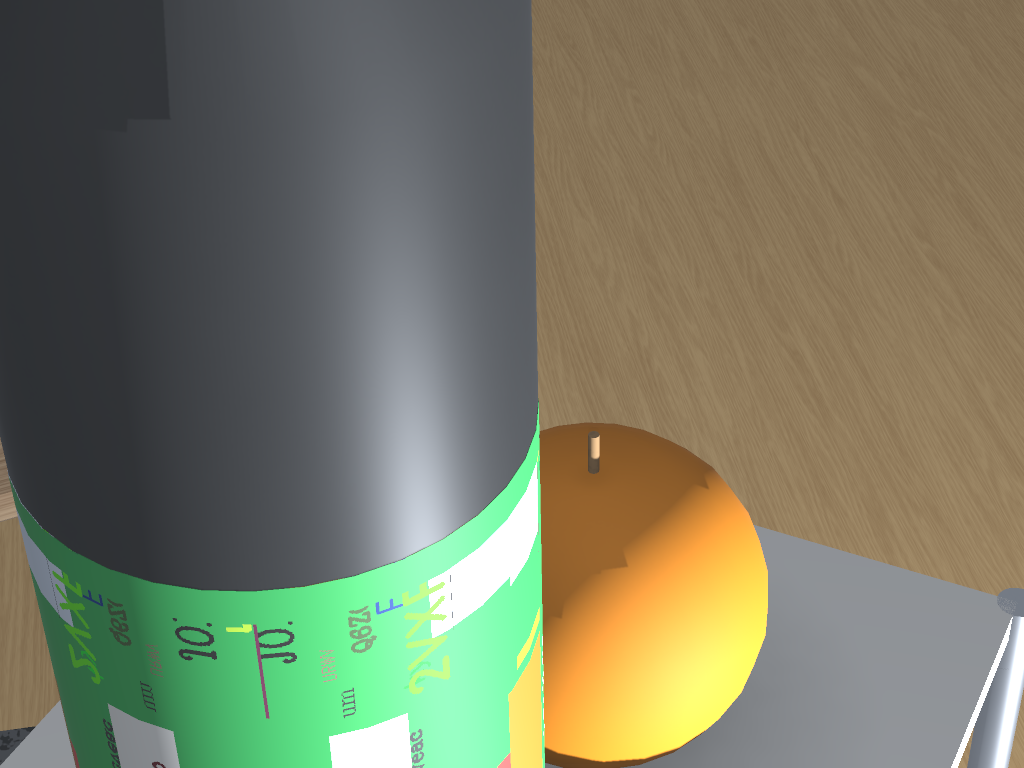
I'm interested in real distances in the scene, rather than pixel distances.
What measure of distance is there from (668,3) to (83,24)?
3333 mm

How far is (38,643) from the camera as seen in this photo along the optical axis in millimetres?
2224

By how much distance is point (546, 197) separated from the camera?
2974mm

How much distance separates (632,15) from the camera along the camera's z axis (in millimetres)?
3460

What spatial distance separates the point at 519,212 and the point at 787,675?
235mm

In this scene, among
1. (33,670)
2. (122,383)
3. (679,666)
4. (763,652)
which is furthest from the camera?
(33,670)

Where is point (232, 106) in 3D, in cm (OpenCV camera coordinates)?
(-3.5, -3.4, 24.1)

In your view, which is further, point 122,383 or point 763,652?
point 763,652

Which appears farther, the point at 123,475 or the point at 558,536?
the point at 558,536

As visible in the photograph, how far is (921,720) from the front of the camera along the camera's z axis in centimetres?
47.2

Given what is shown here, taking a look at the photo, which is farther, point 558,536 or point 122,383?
point 558,536

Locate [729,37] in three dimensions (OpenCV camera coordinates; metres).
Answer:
(0.379, -0.604, 3.384)

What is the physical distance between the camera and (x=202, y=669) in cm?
29.9

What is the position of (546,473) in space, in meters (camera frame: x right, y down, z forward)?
(0.008, 0.020, 0.434)

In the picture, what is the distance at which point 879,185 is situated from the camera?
2981 millimetres

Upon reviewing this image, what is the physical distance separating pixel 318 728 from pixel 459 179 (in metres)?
0.096

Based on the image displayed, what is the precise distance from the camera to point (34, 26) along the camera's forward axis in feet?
0.799

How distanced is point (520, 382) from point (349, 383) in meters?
0.039

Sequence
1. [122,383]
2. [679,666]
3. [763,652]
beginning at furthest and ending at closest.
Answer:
1. [763,652]
2. [679,666]
3. [122,383]

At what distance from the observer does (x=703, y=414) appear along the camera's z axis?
253.6cm

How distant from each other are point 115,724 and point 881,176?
2785mm

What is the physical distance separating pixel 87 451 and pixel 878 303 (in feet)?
8.269

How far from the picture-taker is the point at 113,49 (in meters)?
0.240
